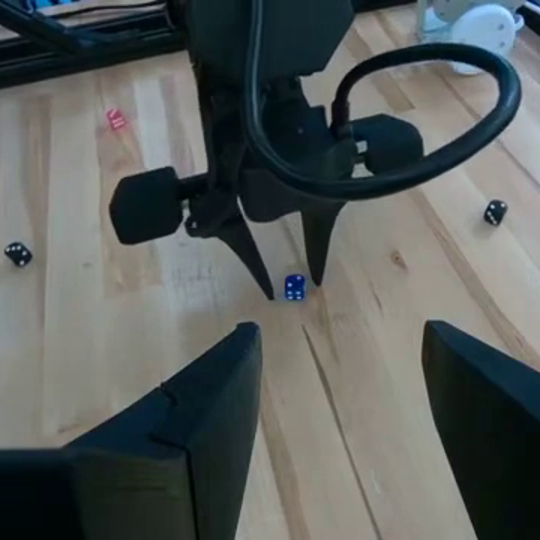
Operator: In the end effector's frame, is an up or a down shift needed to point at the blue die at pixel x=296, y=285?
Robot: Move down.
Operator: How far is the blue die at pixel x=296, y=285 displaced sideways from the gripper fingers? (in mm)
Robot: 18 mm left, approximately.
